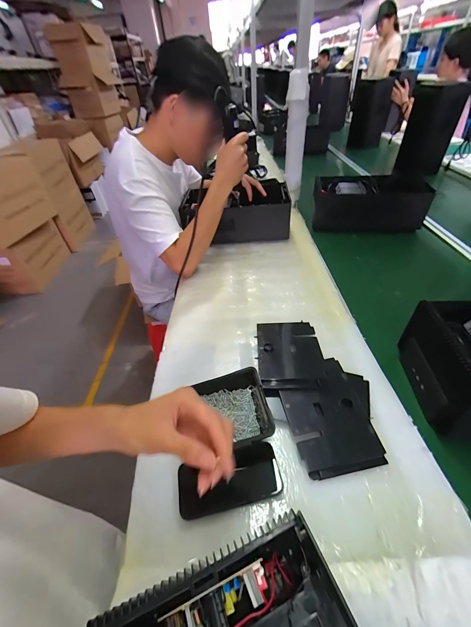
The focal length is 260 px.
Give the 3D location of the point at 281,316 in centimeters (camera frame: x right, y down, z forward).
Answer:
(11.1, 0.7, 63.5)

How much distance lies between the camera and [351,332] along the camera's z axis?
1.924 feet

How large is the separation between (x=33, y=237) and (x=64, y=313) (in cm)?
55.4

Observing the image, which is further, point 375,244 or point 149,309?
point 149,309

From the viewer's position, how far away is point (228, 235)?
0.930 metres

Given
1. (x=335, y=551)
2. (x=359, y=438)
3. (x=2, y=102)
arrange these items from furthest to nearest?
(x=2, y=102) → (x=359, y=438) → (x=335, y=551)

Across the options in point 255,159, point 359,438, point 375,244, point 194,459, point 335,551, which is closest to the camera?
point 194,459

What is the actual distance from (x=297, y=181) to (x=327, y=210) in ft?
0.693

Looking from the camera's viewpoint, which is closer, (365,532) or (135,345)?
(365,532)

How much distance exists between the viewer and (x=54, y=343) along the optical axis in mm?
1921

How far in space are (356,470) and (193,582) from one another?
0.278 meters

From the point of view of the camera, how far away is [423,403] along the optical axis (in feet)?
1.505

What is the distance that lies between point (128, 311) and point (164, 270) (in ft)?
3.082

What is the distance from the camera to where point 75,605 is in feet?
0.954

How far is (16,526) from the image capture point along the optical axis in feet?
0.888

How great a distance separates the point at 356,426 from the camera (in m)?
0.420

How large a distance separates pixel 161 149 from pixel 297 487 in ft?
3.156

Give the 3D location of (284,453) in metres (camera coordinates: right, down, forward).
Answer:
(0.077, 0.220, 0.413)

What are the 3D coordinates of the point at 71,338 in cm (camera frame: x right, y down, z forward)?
(-119.5, 18.0, 192.0)

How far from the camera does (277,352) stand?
20.96 inches

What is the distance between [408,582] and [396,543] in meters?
0.034

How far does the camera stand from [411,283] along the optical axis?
2.730 ft

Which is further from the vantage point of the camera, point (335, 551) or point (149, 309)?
point (149, 309)
